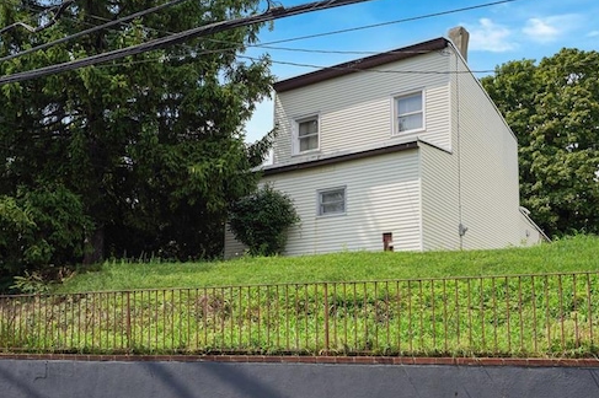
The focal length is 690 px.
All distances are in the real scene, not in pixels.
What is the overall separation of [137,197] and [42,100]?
9.72 ft

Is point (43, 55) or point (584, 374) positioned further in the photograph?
point (43, 55)

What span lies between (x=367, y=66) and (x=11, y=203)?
10.2 m

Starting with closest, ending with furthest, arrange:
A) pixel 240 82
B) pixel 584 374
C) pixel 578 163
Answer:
pixel 584 374 → pixel 240 82 → pixel 578 163

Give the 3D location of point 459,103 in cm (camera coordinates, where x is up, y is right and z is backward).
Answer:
(245, 411, -1766)

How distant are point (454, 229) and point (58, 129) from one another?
9525mm

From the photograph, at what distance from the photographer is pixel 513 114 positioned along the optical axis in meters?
30.8

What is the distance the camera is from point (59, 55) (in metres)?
12.6

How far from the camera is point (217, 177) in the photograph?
13990 millimetres

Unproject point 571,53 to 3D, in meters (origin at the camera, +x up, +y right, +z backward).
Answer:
(6.50, 12.12, -30.68)

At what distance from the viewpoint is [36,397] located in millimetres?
8329

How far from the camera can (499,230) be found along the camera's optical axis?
788 inches

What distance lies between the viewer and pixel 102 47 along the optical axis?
14.5m

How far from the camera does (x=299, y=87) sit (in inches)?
782

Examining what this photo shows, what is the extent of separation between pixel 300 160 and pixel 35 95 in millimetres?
7972

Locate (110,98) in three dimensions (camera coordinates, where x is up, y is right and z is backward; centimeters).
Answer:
(191, -361, -1302)

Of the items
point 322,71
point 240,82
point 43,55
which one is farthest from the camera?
point 322,71

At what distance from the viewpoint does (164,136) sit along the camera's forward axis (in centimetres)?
1491

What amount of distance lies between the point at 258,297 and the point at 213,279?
10.3 ft

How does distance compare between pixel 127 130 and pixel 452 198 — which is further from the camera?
pixel 452 198

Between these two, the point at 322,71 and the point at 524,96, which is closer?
the point at 322,71

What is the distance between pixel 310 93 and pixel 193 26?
5.44 meters

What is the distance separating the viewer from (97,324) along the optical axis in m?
8.66
